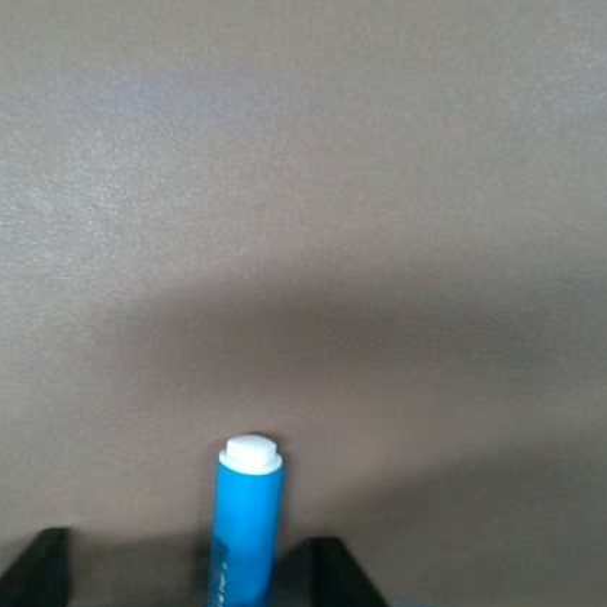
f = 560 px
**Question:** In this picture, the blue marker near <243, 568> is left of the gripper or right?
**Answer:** right

